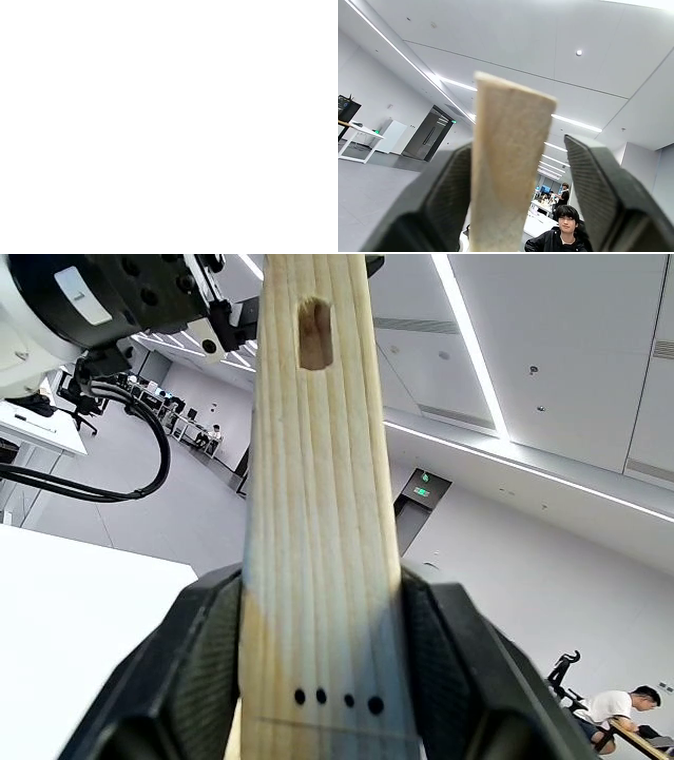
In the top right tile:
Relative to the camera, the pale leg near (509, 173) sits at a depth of 7.7 cm.
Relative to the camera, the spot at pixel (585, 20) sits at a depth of 149.0 cm.
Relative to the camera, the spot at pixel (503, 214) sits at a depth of 8.4 cm.
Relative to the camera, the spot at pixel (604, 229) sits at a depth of 6.1 cm.
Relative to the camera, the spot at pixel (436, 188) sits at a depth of 5.6 cm.
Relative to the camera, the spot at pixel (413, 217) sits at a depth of 5.0 cm.
